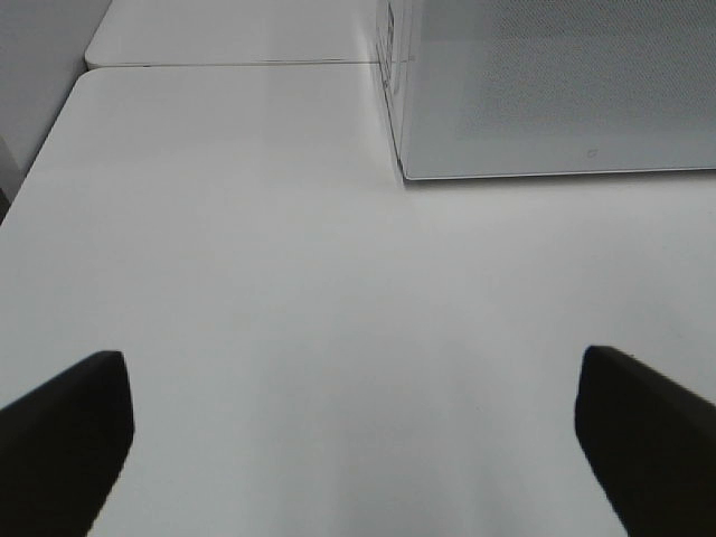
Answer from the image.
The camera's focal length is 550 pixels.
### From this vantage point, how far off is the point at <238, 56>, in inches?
26 inches.

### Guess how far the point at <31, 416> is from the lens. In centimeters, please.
9 centimeters.

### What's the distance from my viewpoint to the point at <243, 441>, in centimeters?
34 centimeters.

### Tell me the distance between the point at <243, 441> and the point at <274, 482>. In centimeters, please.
3 centimeters.

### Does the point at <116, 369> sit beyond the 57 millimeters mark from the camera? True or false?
True.

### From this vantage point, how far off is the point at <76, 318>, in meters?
0.42 meters.

